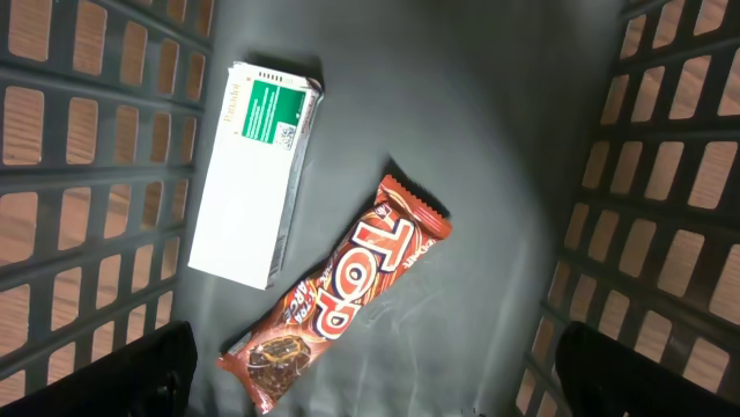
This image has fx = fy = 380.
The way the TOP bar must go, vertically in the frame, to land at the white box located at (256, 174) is up.
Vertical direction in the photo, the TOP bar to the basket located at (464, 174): up.
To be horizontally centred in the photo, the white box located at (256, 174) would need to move right.
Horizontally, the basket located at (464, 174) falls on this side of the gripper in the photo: right
